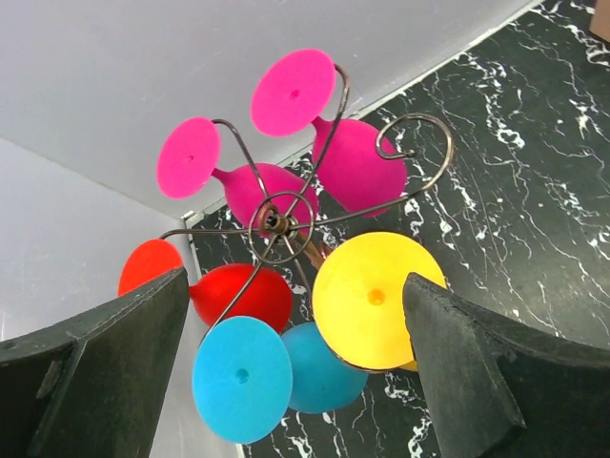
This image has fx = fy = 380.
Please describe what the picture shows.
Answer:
The picture shows a metal rack with curled arms holding colourful goblet-like objects, viewed from above between two dark gripper fingers, with a black marble-patterned surface below and pale grey walls beside it.
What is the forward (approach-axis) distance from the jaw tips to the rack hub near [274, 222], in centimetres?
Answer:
9.7
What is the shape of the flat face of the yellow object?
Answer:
The flat face of the yellow object is round.
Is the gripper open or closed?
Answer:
The gripper is open.
